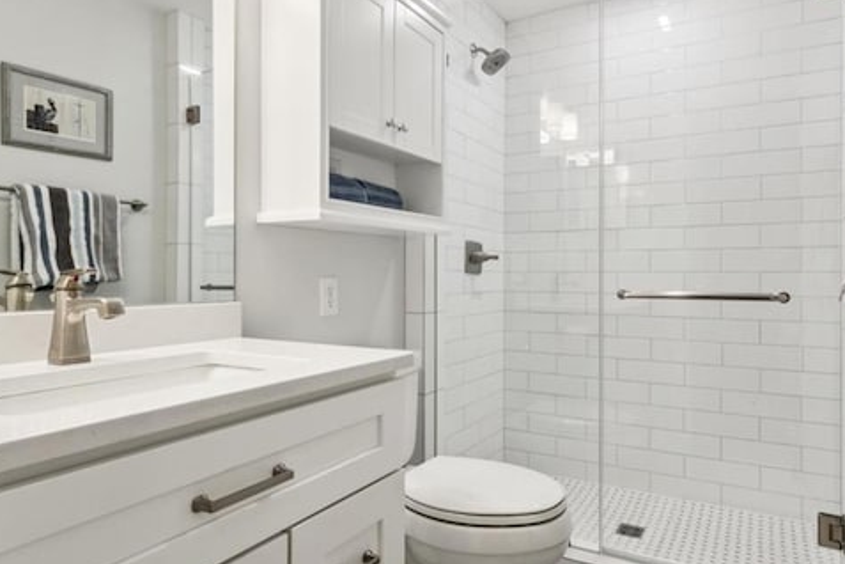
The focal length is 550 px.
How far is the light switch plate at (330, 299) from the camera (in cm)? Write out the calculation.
Endpoints: (328, 277), (328, 316)
Real size ~ 11.7 cm
Size in the image = 316 - 277 = 39 px
Distance from the camera = focal length * real size / size in the image = 550 * 11.7 / 39 = 165.0 cm
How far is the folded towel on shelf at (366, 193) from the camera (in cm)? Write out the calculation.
Endpoints: (328, 185), (402, 198)
Real size ~ 21.7 cm
Size in the image = sqrt((402 - 328)**2 + (198 - 185)**2) = 75 px
Distance from the camera = focal length * real size / size in the image = 550 * 21.7 / 75 = 159.1 cm
